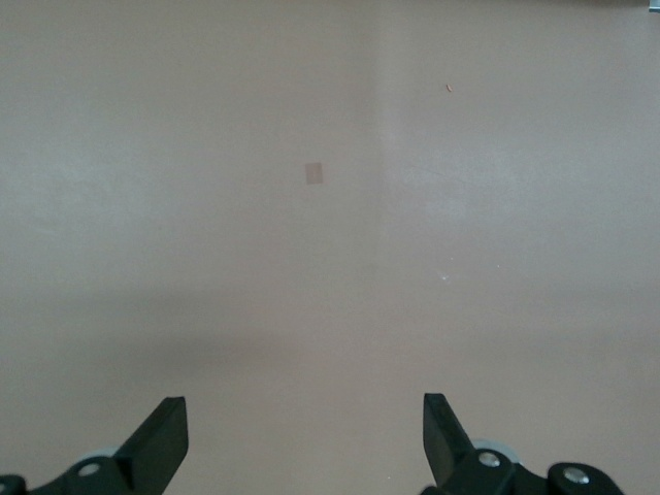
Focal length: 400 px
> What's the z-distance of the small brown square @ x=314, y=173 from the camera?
approximately 57.4 centimeters
